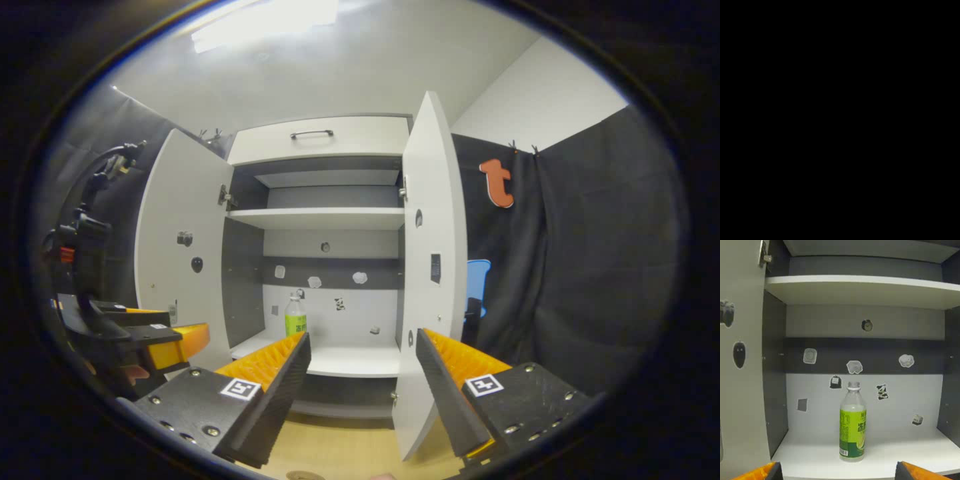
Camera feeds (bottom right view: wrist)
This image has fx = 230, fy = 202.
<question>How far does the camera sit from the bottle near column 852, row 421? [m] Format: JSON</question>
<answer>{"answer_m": 0.46}</answer>
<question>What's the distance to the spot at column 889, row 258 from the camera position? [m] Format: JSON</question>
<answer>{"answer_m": 0.62}</answer>
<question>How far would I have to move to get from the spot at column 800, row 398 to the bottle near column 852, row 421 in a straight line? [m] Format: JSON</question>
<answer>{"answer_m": 0.23}</answer>
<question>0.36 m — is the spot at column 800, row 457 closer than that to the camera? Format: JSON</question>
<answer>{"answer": false}</answer>
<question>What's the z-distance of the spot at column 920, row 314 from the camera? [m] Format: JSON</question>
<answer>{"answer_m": 0.64}</answer>
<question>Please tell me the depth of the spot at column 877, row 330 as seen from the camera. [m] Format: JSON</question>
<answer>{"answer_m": 0.64}</answer>
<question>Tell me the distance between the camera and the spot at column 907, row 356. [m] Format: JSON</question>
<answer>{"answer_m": 0.64}</answer>
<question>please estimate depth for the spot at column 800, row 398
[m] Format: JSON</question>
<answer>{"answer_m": 0.65}</answer>
